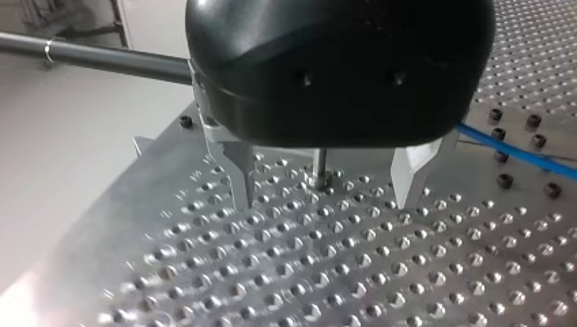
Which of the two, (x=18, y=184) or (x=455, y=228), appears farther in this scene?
(x=18, y=184)

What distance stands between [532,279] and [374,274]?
0.086 metres

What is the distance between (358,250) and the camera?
0.786 ft

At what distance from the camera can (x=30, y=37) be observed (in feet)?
1.734

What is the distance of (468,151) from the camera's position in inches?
12.34

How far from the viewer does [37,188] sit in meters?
1.278

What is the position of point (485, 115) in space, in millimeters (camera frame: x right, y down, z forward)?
(164, -52, 354)

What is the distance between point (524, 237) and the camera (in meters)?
0.249

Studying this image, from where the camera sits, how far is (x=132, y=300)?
21.0 centimetres

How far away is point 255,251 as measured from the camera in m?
0.238

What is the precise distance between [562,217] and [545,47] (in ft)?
0.951

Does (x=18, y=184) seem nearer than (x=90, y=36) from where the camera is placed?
Yes

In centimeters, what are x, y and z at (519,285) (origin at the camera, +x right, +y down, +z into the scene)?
(12.2, 5.9, 22.3)

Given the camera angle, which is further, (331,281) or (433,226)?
(433,226)

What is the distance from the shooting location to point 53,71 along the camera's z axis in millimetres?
1877

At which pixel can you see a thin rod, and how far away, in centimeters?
(317, 166), 27.4 centimeters

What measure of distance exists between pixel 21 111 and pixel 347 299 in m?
1.808

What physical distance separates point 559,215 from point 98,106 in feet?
5.547
